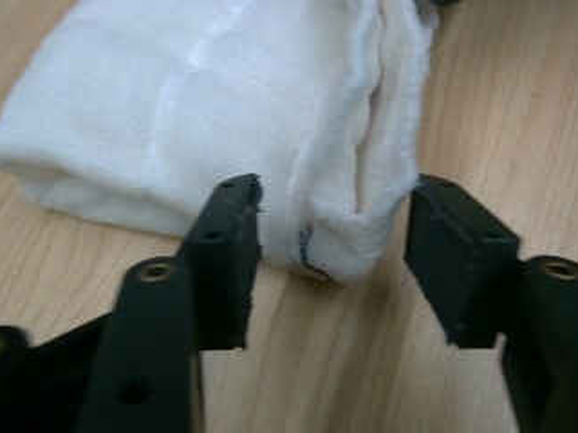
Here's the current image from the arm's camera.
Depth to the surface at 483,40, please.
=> 6.0 inches
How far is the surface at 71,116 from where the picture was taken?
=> 4.6 inches
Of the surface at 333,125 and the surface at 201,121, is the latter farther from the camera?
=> yep
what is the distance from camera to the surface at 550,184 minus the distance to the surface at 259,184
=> 1.0 inches
